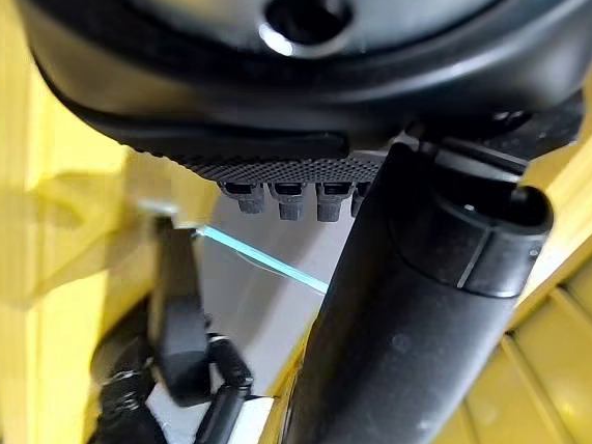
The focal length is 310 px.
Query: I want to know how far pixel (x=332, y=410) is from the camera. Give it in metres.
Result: Close to 0.079 metres.
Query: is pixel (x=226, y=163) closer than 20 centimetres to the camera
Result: yep
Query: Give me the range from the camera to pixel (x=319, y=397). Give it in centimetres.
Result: Its depth is about 8.2 centimetres.
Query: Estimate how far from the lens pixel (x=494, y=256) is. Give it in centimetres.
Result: Its depth is about 5.7 centimetres.
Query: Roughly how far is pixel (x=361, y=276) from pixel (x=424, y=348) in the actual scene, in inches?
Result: Close to 0.8 inches.
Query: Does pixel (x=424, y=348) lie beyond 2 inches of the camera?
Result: yep
